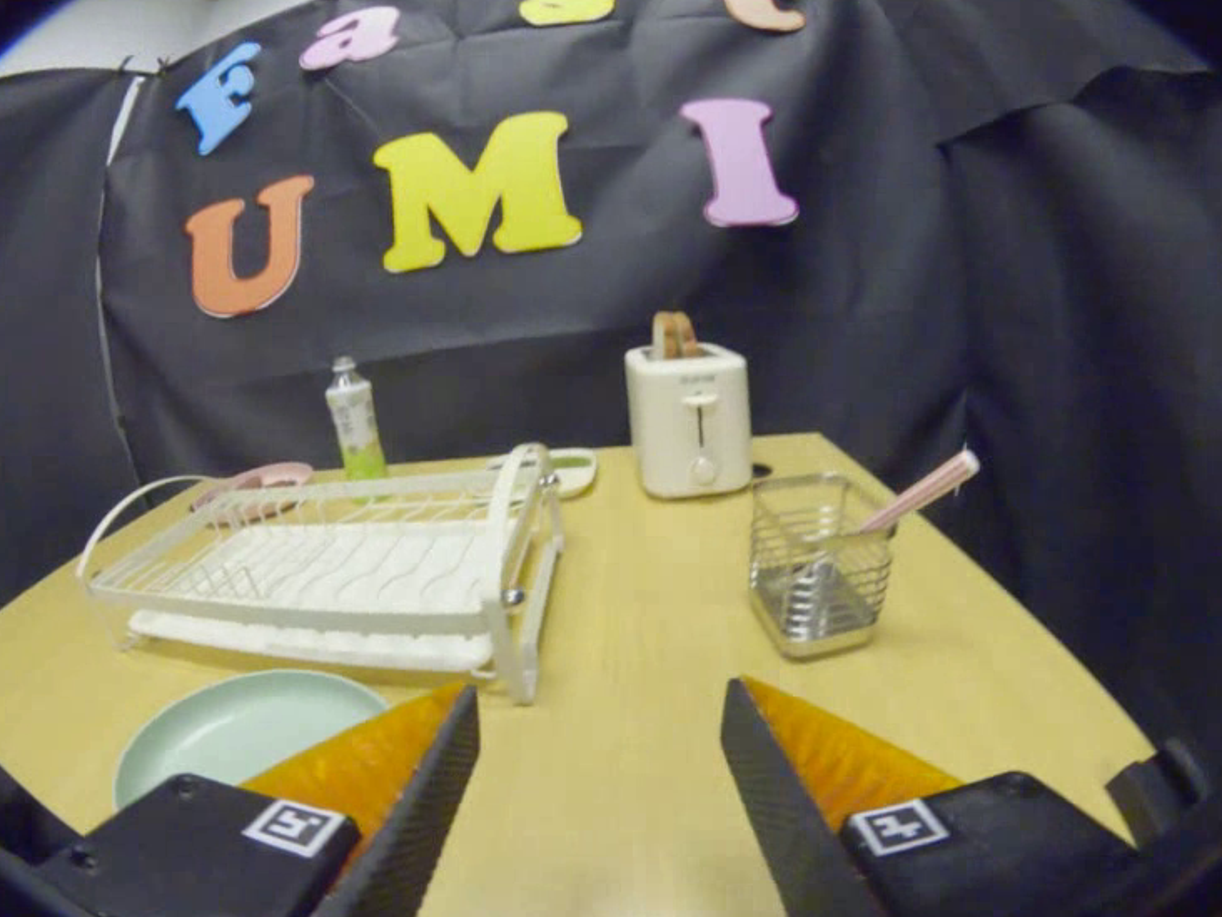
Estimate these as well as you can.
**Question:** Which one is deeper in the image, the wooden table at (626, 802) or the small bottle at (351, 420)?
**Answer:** The small bottle lies farther out.

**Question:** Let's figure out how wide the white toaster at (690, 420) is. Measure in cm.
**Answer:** Around 12.6 cm, I'd say.

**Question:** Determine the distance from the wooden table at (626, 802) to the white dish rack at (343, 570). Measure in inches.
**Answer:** About 13.9 in.

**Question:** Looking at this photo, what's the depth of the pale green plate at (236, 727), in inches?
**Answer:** About 9.4 in from the camera.

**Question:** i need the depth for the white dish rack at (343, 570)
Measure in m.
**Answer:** It's 0.445 m away.

